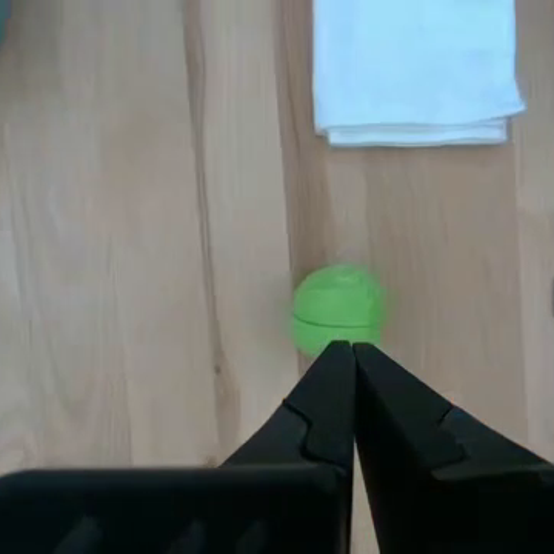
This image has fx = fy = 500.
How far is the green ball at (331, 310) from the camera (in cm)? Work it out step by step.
Physical span ≈ 4.5 cm
Edges: (293, 310), (383, 310)
Span in pixels = 383 - 293 = 90 px
Depth = focal length × physical span / span in pixels = 500 × 4.5 / 90 = 25.0 cm
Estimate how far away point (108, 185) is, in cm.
25.5
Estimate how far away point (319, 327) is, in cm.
23.7
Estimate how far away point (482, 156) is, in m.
0.288
